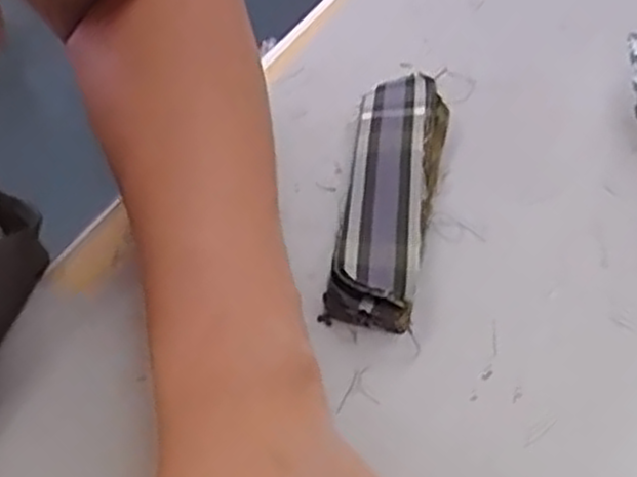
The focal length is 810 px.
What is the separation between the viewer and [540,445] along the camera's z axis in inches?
11.59

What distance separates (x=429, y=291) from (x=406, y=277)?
0.067 ft

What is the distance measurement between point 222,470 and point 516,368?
0.473 feet

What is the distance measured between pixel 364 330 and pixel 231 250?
3.16 inches

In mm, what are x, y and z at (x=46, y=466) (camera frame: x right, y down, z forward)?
(-95, 80, 282)

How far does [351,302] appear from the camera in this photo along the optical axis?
324mm

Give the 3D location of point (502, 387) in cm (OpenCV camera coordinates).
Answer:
(7.2, 5.9, 31.2)

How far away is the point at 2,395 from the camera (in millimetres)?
296

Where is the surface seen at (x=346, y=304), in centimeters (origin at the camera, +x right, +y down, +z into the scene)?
(1.1, 2.7, 32.4)

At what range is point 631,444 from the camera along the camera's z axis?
0.966 feet

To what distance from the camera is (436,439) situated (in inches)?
11.71

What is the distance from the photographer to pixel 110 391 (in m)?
0.30

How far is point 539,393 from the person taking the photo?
0.31 m

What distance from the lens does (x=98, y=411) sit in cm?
29.6

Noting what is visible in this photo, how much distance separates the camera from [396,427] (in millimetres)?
301
